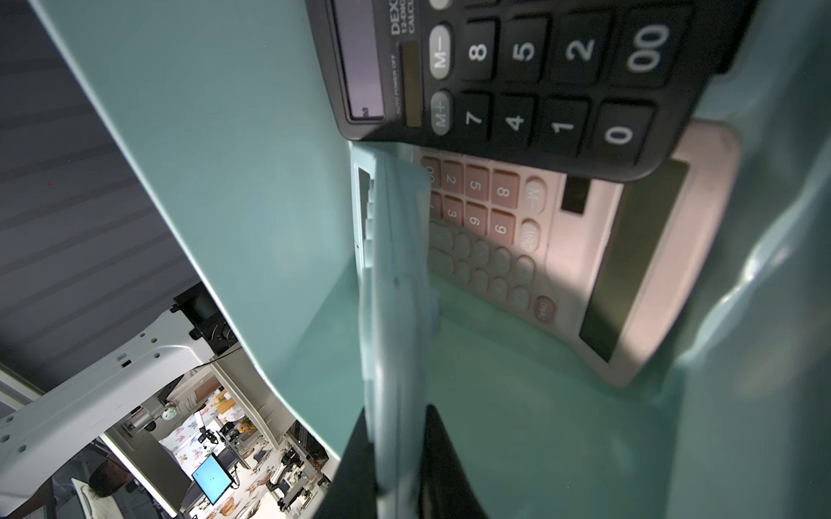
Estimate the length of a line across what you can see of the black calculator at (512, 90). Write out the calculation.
True span ≈ 13.9 cm
Opposite edges: (327, 90), (701, 90)
Apparent span = 701 - 327 = 374 px
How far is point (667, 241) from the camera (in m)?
0.105
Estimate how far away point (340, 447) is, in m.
0.152
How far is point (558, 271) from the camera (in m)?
0.145
